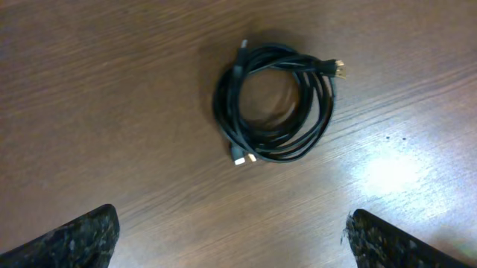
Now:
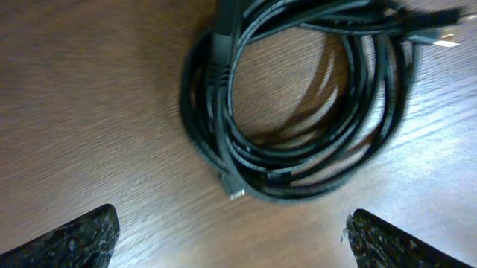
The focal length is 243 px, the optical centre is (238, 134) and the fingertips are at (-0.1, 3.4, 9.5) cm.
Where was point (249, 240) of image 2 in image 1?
[245, 201]
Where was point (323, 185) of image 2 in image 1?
[294, 153]
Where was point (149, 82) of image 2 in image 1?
[196, 92]
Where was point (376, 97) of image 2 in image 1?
[315, 104]
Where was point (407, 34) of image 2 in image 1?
[319, 71]
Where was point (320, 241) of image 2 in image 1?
[294, 205]
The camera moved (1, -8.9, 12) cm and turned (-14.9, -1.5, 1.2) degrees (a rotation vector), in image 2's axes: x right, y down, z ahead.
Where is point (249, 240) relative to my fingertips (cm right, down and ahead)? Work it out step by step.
Match in image 1: (245, 201)
Lens distortion: small
Without the rotation = (245, 201) rotated by (14.9, 1.5, -1.2) degrees = (252, 136)
Parallax in y = 136 - 240 = -104 px
Pixels from centre = 136 - 134 = 2 px
Depth = (focal length * move down - pixels from centre * move ahead) / parallax = (243 * (-8.9) - 2 * 12) / (-104) = (-2162.7 - 24) / (-104) = -2186.7 / (-104) = 21.0 cm
Right of the camera = (x - centre x) * depth / focal length = (249 - 238) * 21.0 / 243 = 1.0 cm
Down from the camera = (y - centre y) * depth / focal length = (240 - 134) * 21.0 / 243 = 9.2 cm
Offset = (right, down, depth) - fingertips = (1.0, 9.2, 21.0) - (-0.1, 3.4, 9.5) = (1.1, 5.8, 11.5) cm
Would the fingertips close on that exact spot? no
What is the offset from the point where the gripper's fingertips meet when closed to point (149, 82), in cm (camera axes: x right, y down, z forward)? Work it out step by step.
Match in image 1: (196, 92)
Lens distortion: small
Without the rotation = (196, 92) rotated by (14.9, 1.5, -1.2) degrees = (198, 23)
Parallax in y = 23 - 82 = -59 px
Pixels from centre = 23 - 134 = -111 px
Depth = (focal length * move down - pixels from centre * move ahead) / parallax = (243 * (-8.9) - (-111) * 12) / (-59) = (-2162.7 - (-1332)) / (-59) = -830.7 / (-59) = 14.1 cm
Right of the camera = (x - centre x) * depth / focal length = (149 - 238) * 14.1 / 243 = -5.2 cm
Down from the camera = (y - centre y) * depth / focal length = (82 - 134) * 14.1 / 243 = -3.0 cm
Offset = (right, down, depth) - fingertips = (-5.2, -3.0, 14.1) - (-0.1, 3.4, 9.5) = (-5.1, -6.4, 4.6) cm
Would the fingertips close on that exact spot? no
